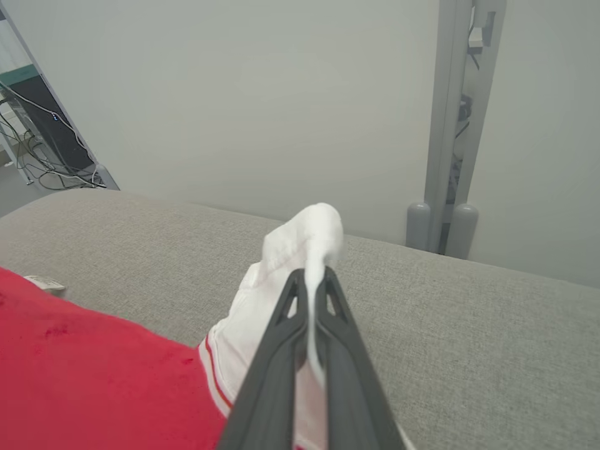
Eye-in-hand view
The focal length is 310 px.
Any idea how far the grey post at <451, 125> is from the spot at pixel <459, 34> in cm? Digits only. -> 11.2
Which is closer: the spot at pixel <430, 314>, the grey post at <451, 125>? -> spot at pixel <430, 314>
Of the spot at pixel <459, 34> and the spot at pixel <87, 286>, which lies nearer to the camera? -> spot at pixel <87, 286>
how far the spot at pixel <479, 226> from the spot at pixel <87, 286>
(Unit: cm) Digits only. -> 54.8
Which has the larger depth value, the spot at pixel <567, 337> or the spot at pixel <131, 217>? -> spot at pixel <131, 217>
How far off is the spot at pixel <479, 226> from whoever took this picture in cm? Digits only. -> 50.4
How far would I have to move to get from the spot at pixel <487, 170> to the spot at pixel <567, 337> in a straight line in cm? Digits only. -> 33.0
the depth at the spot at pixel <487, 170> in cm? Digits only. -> 45.2
